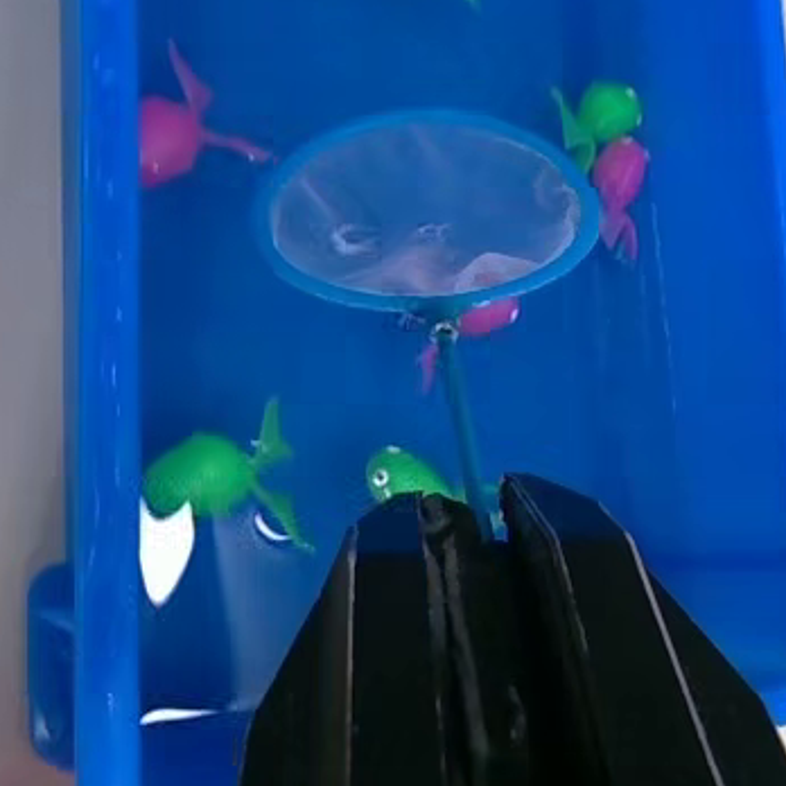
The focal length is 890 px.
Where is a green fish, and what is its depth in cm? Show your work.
Position in the image: (610, 111)
Endpoints: (563, 132), (642, 114)
Size in pixels = sqrt((642 - 563)^2 + (132 - 114)^2) = 81 px
True size ≈ 2.4 cm
Depth = focal length * true size / size in pixels = 890 * 2.4 / 81 = 26.4 cm
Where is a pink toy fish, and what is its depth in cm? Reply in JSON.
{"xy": [175, 134], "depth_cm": 20.5}
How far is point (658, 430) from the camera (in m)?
0.260
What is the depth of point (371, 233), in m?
0.191
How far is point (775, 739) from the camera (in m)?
0.061
